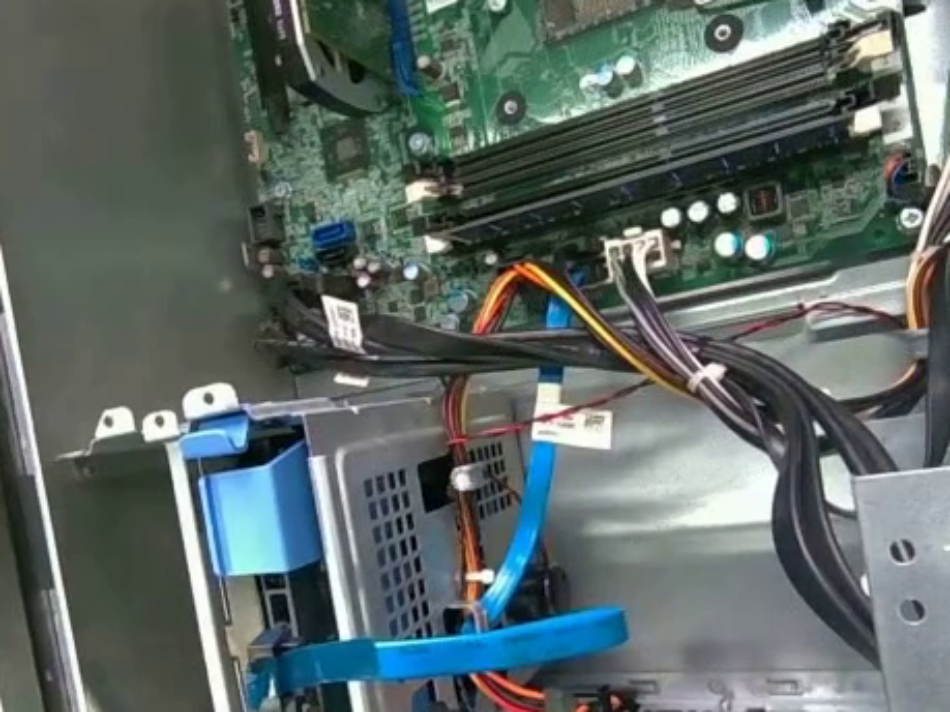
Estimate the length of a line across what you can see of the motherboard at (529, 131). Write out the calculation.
True size ≈ 25.0 cm
Endpoints: (247, 131), (915, 131)
Size in the image = 915 − 247 = 668 px
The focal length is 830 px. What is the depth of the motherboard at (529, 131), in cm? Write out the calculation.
Depth = focal length × true size ÷ size in the image = 830 × 25.0 ÷ 668 = 31.1 cm
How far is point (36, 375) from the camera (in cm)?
22.7
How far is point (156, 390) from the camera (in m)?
0.284
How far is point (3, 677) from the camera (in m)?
0.227
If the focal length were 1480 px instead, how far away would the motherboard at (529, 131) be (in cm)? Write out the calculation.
Depth = focal length × true size ÷ size in the image = 1480 × 25.0 ÷ 668 = 55.4 cm
